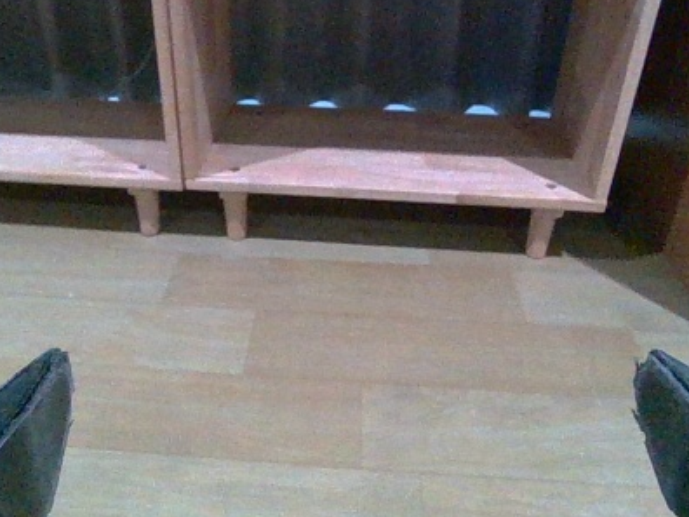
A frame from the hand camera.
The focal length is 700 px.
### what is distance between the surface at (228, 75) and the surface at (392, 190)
Approximately 0.359 metres.

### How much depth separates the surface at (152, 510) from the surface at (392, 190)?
Approximately 0.315 metres.

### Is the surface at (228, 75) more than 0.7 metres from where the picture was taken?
Yes.

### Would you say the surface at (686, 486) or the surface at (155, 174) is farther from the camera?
The surface at (155, 174).

